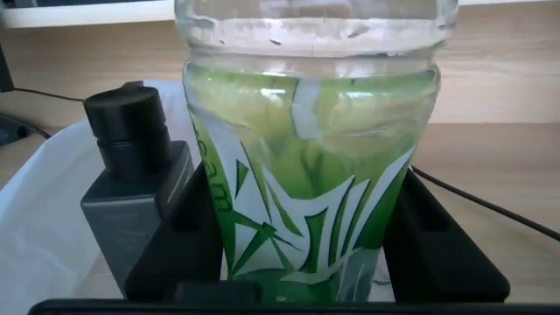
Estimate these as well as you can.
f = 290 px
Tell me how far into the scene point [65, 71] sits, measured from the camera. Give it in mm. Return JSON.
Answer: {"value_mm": 412}
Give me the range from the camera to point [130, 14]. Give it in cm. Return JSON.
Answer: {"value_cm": 31.4}
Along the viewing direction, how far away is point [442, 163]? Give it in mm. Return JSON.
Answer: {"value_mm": 304}
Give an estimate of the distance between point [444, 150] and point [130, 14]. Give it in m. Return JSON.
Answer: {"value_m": 0.385}
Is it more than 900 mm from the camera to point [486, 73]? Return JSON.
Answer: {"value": false}
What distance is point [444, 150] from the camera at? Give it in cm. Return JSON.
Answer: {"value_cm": 32.8}
